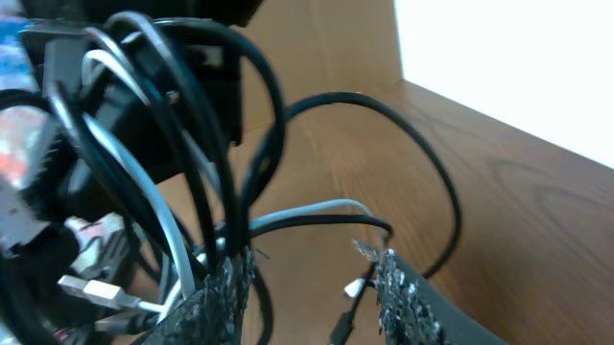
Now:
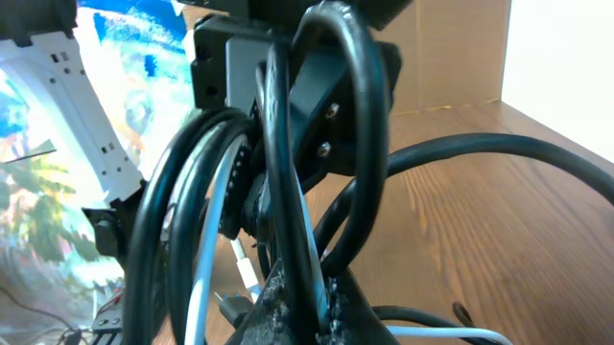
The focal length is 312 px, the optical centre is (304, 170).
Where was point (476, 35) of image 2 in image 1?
[370, 24]
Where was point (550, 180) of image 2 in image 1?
[447, 141]
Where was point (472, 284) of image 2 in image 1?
[393, 244]
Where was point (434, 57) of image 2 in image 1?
[338, 47]
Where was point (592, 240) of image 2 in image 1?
[482, 184]
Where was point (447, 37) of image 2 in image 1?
[346, 28]
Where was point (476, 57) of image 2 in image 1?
[375, 44]
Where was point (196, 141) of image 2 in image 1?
moved
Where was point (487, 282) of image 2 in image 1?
[406, 239]
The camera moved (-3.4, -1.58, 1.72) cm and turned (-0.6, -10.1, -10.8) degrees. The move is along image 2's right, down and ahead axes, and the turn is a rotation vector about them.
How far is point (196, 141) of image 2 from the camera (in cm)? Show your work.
In image 1: it moved, so can't triangulate
Estimated depth: about 8.2 cm
